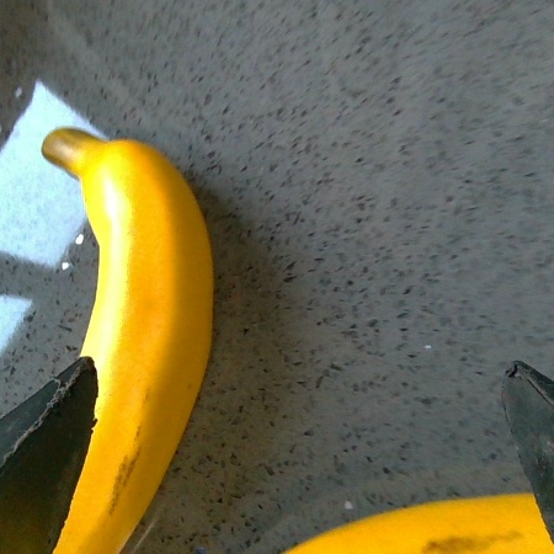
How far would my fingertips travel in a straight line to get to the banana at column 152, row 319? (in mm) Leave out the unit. 60
